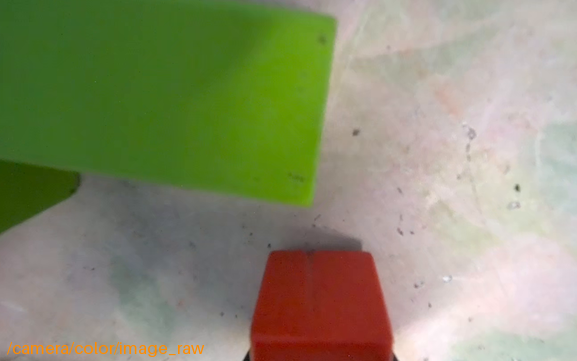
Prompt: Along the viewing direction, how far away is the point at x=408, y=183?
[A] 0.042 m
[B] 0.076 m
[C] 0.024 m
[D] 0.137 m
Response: [B] 0.076 m

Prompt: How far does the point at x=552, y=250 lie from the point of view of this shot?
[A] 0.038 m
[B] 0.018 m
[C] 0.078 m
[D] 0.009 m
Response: [C] 0.078 m

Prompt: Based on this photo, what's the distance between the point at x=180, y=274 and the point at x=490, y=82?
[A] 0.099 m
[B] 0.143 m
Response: [A] 0.099 m

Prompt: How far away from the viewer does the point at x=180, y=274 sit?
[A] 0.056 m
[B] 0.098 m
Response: [B] 0.098 m

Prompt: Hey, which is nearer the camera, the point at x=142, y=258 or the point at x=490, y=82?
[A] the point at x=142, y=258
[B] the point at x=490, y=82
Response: [B] the point at x=490, y=82

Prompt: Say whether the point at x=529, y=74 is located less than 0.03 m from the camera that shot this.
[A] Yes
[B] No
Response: [B] No

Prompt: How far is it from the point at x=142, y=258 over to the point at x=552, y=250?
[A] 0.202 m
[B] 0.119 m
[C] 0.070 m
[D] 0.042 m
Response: [B] 0.119 m

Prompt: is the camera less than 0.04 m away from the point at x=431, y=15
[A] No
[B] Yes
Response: [A] No

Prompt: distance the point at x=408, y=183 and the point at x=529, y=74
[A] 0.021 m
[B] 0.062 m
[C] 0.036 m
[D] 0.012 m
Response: [C] 0.036 m

